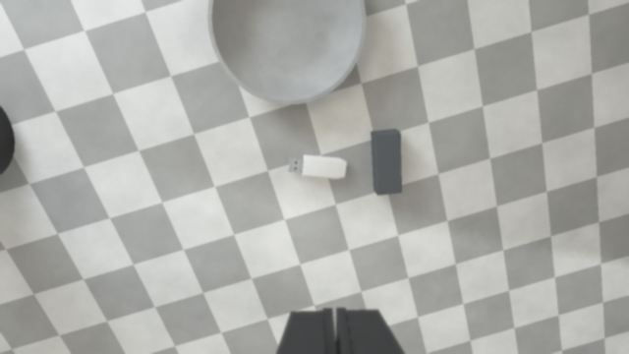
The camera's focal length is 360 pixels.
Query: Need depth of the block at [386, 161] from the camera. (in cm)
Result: About 29.8 centimeters
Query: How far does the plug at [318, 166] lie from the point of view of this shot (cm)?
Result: About 30.5 centimeters
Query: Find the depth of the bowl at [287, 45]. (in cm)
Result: About 27.9 centimeters
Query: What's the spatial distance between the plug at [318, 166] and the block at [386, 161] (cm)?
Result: About 5.7 centimeters
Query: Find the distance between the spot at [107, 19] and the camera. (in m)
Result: About 0.269 meters
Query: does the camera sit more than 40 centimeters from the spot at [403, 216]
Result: No
